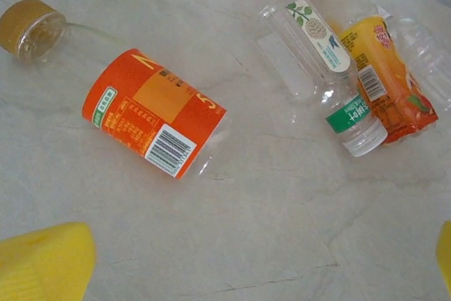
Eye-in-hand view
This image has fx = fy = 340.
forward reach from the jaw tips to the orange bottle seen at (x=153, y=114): 11.8 cm
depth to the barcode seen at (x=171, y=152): 21.2 cm
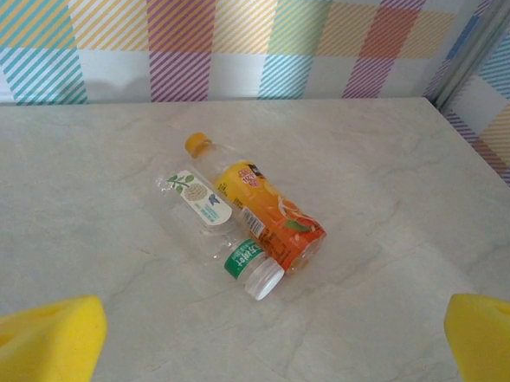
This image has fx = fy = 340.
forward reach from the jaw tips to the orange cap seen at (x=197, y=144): 32.6 cm
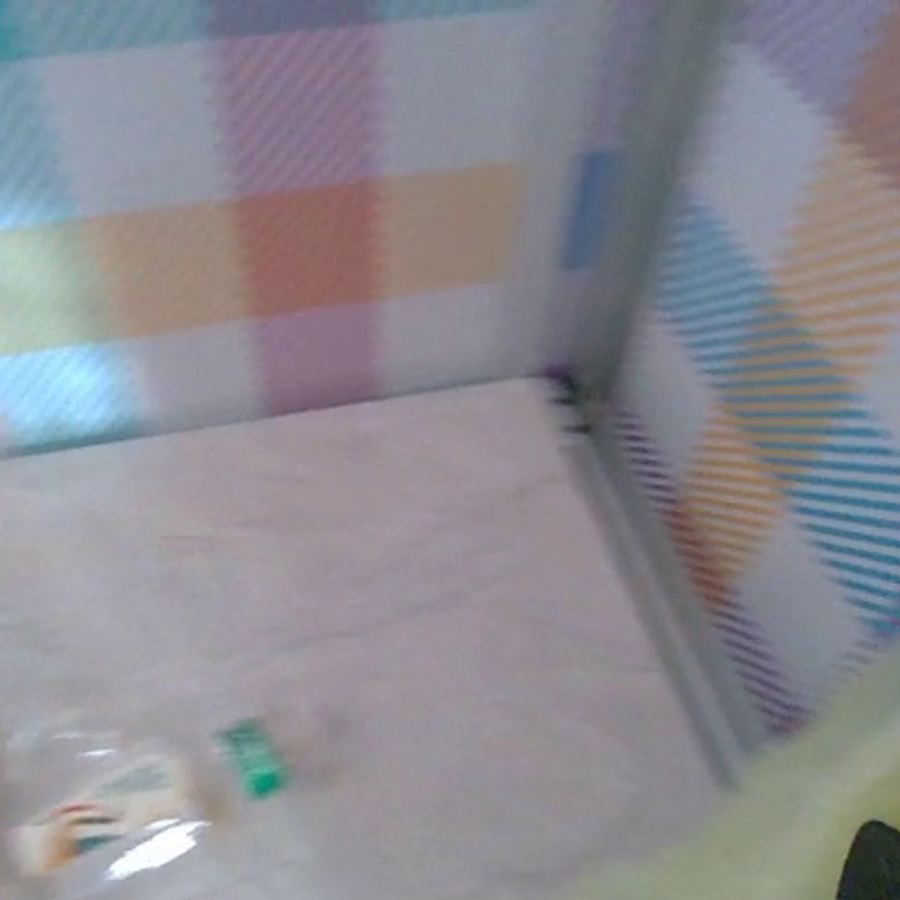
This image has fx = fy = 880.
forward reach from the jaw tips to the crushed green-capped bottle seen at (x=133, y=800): 24.5 cm
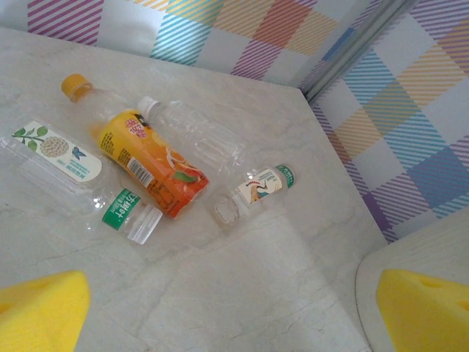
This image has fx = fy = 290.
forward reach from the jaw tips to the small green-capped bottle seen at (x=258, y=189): 25.2 cm
